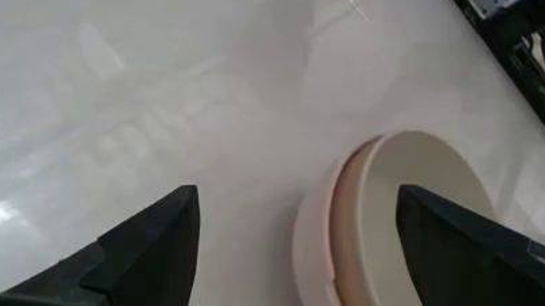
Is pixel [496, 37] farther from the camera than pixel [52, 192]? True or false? true
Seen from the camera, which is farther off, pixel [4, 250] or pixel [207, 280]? pixel [207, 280]
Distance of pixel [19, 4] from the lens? 32.2 cm
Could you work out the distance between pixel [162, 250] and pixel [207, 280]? 26.6 cm
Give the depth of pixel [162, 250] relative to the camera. 7.7 cm
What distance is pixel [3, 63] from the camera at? 30.1 cm
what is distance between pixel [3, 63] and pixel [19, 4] 5.4 cm
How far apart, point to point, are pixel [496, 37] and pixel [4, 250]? 72.8 cm
